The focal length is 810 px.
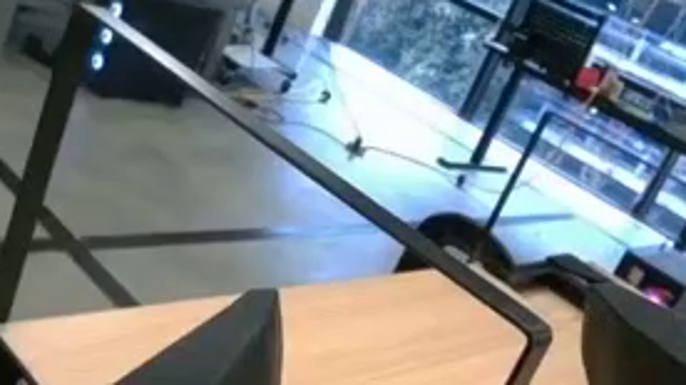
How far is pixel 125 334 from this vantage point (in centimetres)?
36.8

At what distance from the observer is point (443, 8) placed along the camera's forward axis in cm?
453.2

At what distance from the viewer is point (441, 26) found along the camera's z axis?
4542 millimetres

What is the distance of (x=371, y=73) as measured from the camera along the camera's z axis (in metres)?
4.799

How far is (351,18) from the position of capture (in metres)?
4.836

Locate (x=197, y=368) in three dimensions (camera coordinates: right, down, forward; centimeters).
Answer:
(-1.4, 1.7, 8.0)

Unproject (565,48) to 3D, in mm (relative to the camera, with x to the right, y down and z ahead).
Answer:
(971, -628, 3485)

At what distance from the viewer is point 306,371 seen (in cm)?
39.5

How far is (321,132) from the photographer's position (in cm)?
358.0

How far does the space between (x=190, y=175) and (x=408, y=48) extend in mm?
2120

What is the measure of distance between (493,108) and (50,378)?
4171 millimetres

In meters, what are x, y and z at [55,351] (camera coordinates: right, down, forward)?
(-0.120, 0.066, 0.338)

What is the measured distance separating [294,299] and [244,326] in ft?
1.230

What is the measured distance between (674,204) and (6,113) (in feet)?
9.476

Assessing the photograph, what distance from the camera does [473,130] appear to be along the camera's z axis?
4.427 m

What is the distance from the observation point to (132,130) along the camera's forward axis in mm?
3020
